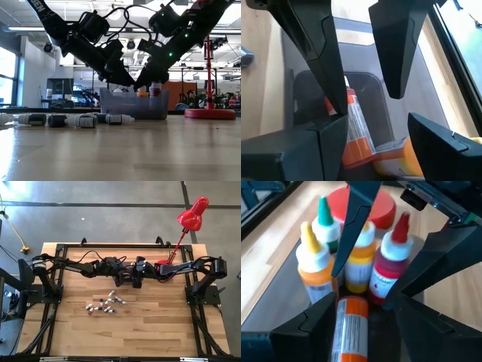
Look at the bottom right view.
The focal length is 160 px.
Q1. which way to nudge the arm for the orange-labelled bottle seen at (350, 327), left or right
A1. left

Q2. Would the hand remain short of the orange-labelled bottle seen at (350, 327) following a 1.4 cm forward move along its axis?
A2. yes

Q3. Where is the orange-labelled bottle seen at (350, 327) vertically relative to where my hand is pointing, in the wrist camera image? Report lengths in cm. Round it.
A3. down 5 cm

